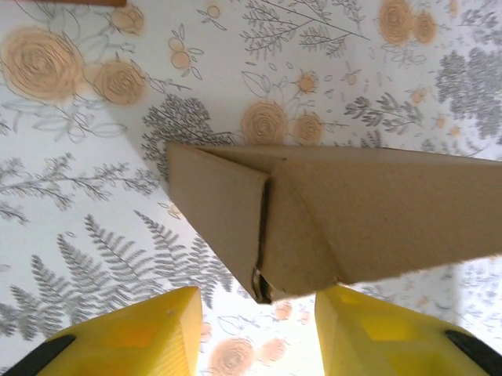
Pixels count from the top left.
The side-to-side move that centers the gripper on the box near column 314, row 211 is 14 mm right.
